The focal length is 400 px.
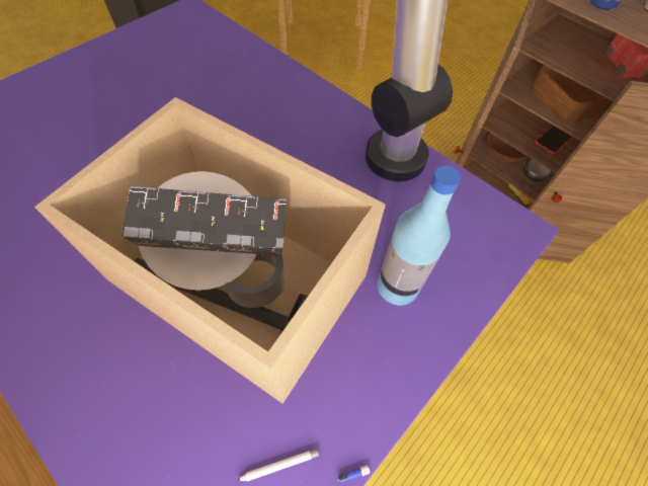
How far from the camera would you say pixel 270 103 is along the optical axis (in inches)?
37.62

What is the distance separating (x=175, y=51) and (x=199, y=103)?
22.4 centimetres

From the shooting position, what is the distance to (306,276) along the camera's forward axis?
0.717 metres

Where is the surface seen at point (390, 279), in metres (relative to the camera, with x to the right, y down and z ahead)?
(0.107, 0.060, 0.640)

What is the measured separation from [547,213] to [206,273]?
110.2 cm

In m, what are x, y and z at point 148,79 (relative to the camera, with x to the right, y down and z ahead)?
(-0.438, -0.407, 0.987)

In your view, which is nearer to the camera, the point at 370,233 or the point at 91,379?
the point at 370,233

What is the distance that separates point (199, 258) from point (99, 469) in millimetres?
323

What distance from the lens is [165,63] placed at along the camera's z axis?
1.022m

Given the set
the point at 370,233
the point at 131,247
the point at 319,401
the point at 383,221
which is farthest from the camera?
the point at 383,221

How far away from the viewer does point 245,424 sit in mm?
591

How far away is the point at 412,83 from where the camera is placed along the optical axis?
67.3 centimetres

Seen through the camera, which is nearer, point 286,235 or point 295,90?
point 286,235

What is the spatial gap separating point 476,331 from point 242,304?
1.299 ft

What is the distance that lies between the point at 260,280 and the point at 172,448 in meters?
0.286

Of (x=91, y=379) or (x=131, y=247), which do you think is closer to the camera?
(x=91, y=379)

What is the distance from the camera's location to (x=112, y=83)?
97.5 centimetres

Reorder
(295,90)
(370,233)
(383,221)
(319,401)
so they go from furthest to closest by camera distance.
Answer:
1. (295,90)
2. (383,221)
3. (319,401)
4. (370,233)

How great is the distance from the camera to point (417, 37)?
24.19 inches

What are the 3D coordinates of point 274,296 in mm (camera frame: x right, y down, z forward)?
(-77, 83, 622)

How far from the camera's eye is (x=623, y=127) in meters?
0.943

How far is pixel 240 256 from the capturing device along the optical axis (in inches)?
23.94

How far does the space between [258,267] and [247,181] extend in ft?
0.515
